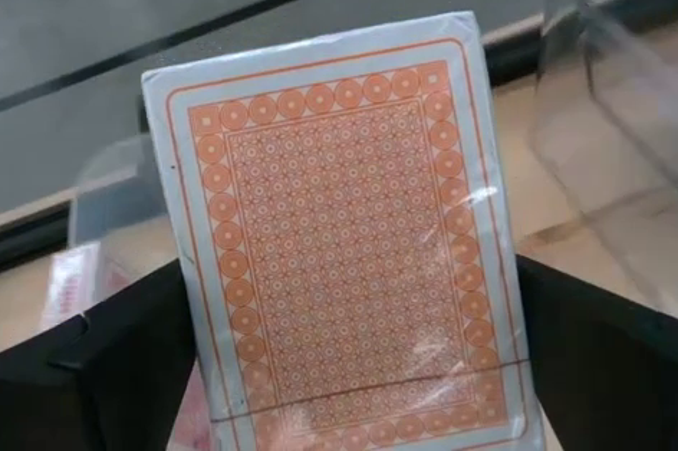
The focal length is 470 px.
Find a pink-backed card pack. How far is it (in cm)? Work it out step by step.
Position in the image: (323, 134)
Opposite edges: (187, 284), (507, 228)
Size in the image = √((507 − 187)² + (284 − 228)²) = 325 px
Actual size ≈ 6.3 cm
Distance from the camera = focal length × actual size ÷ size in the image = 470 × 6.3 ÷ 325 = 9.1 cm
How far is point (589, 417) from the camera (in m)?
0.076
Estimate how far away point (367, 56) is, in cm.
9.1
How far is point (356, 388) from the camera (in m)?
0.089
